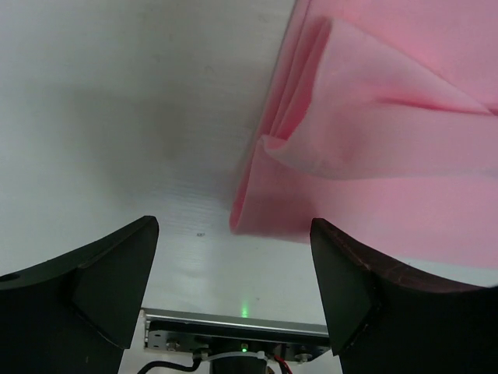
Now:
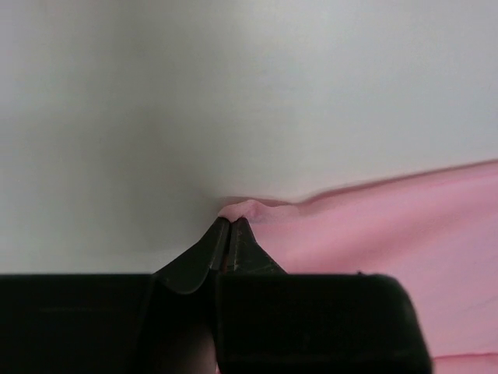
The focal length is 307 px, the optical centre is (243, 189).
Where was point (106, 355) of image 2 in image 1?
on the gripper
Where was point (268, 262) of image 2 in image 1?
on the gripper
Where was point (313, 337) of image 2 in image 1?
on the gripper
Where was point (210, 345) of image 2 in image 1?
on the gripper
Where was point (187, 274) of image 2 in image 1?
on the gripper
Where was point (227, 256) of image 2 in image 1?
on the gripper
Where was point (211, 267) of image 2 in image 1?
on the gripper
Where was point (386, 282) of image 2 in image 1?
on the gripper
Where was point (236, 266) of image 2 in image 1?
on the gripper
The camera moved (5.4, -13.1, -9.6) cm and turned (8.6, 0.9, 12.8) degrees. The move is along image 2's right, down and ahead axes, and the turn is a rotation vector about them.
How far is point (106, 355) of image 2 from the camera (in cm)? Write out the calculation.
In image 1: it moves with the camera, so can't triangulate
Depth ≈ 2.9 cm
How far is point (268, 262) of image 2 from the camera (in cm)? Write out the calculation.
In image 1: it moves with the camera, so can't triangulate
Depth ≈ 8.8 cm
